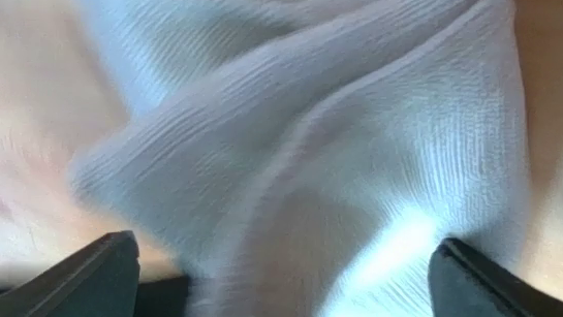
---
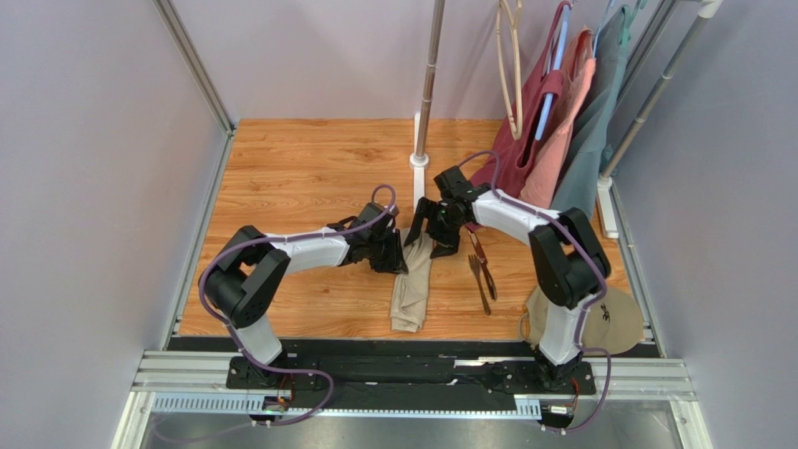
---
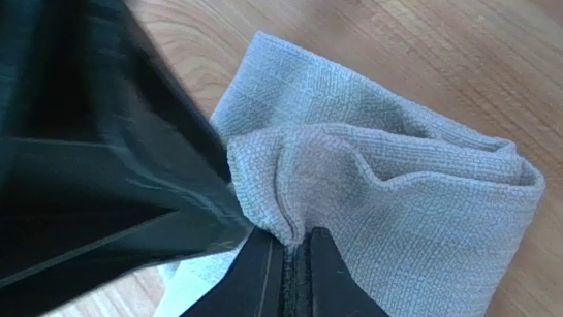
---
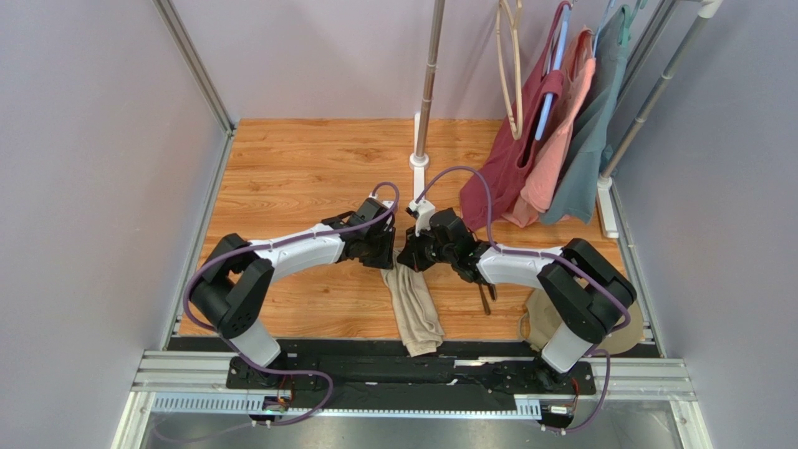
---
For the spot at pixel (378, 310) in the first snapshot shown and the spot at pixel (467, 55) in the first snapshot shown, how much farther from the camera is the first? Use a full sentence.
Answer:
The spot at pixel (378, 310) in the first snapshot shown is more remote from the camera than the spot at pixel (467, 55) in the first snapshot shown by 5.5 centimetres.
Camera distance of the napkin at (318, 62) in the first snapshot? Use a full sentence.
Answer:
Looking through the camera, the napkin at (318, 62) in the first snapshot is about 12.4 centimetres away.
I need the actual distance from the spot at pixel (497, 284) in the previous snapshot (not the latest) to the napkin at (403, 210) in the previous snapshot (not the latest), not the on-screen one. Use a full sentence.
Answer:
As the crow flies, the spot at pixel (497, 284) in the previous snapshot (not the latest) to the napkin at (403, 210) in the previous snapshot (not the latest) is 3.3 centimetres.
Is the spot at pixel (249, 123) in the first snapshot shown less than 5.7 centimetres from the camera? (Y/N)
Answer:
N
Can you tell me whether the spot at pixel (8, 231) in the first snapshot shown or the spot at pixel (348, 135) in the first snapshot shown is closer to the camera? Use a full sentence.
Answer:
Weighing the spot at pixel (8, 231) in the first snapshot shown against the spot at pixel (348, 135) in the first snapshot shown for camera distance, the nearer is the spot at pixel (348, 135) in the first snapshot shown.
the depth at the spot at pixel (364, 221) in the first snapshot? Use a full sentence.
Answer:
The spot at pixel (364, 221) in the first snapshot has a depth from the camera of 14.8 centimetres.
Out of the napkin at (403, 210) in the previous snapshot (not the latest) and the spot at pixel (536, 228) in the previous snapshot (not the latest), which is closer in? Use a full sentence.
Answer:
Between the napkin at (403, 210) in the previous snapshot (not the latest) and the spot at pixel (536, 228) in the previous snapshot (not the latest), the one closer to the camera is the napkin at (403, 210) in the previous snapshot (not the latest).
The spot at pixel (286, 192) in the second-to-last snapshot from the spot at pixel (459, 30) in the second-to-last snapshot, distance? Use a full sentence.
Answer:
The actual distance between the spot at pixel (286, 192) in the second-to-last snapshot and the spot at pixel (459, 30) in the second-to-last snapshot is close to 7.8 centimetres.
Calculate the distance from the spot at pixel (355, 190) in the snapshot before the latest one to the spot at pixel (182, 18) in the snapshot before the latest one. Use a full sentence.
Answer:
distance from the spot at pixel (355, 190) in the snapshot before the latest one to the spot at pixel (182, 18) in the snapshot before the latest one is roughly 10.5 centimetres
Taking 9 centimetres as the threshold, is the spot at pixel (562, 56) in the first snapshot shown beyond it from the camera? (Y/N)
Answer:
Y
